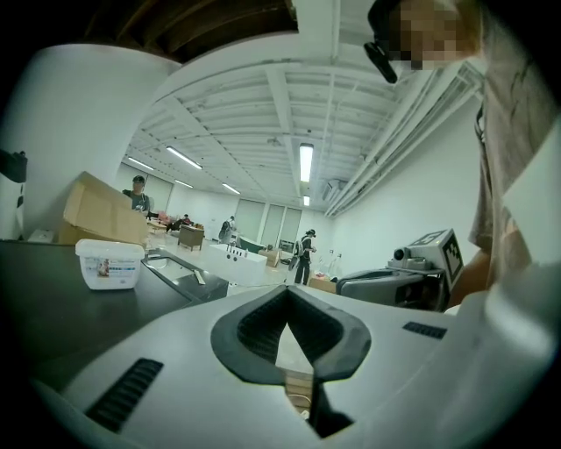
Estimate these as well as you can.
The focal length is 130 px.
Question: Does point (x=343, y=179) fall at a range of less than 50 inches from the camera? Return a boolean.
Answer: False

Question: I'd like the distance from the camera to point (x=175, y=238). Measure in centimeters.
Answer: 442.8 centimeters from the camera.

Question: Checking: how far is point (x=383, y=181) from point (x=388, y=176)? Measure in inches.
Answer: Somewhere around 7.3 inches.

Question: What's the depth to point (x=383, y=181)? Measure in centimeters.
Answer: Estimated at 194.6 centimeters.

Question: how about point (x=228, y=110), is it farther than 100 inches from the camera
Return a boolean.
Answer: False

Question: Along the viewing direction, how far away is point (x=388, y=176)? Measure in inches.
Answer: 69.6 inches.

